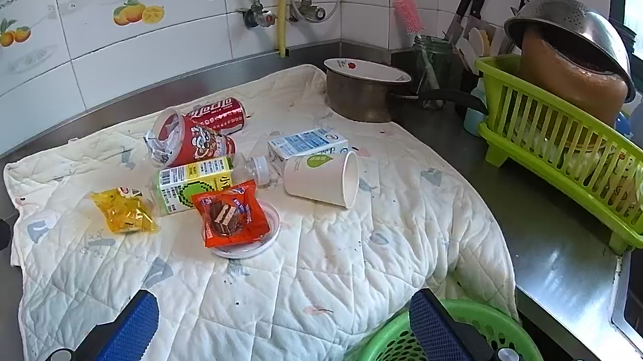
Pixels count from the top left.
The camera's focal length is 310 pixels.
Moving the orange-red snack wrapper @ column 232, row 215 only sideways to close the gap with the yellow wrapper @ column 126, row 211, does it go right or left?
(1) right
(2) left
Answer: 2
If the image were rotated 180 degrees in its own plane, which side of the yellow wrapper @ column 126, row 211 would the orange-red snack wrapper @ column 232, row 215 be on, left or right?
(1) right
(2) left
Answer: 2
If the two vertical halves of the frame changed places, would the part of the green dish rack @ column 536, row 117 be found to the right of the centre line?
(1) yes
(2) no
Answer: 2
